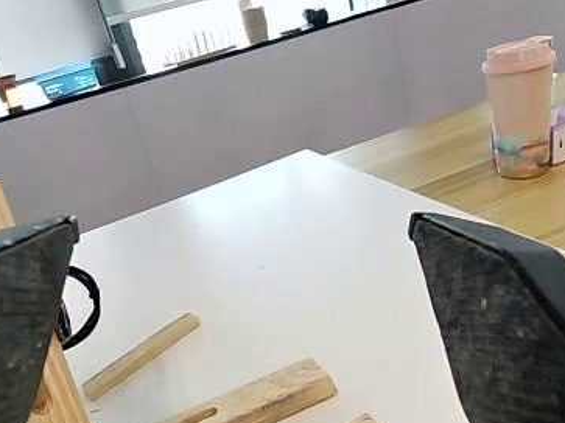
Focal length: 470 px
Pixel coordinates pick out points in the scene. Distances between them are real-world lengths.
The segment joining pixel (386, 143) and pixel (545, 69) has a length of 15.2 inches.
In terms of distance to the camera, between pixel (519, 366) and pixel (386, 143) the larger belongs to pixel (386, 143).
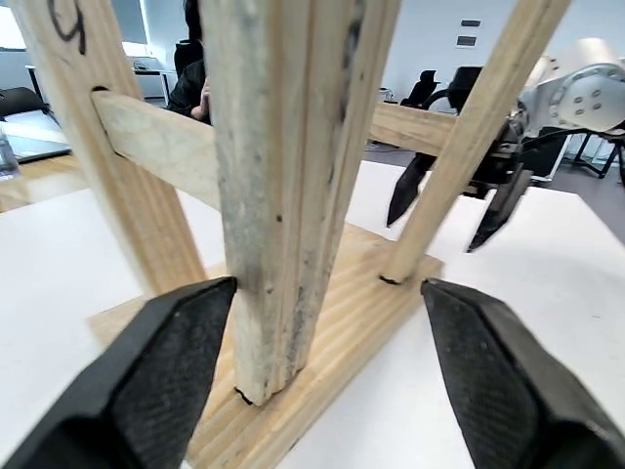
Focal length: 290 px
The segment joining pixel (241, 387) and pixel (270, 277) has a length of 3.0 inches.
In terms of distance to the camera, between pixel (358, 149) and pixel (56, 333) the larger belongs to pixel (56, 333).
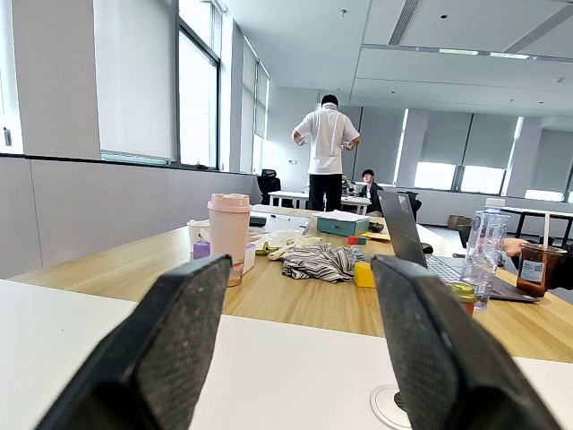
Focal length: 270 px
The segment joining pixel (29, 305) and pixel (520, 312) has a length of 33.9 inches.
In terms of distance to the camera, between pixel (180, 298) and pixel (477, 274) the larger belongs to pixel (477, 274).
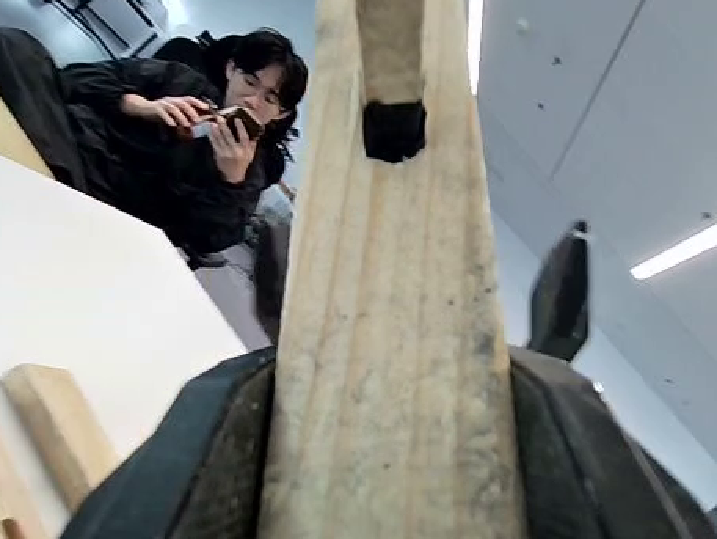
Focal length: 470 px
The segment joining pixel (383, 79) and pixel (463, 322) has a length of 2.3 inches.
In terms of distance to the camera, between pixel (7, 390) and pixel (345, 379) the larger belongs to pixel (7, 390).
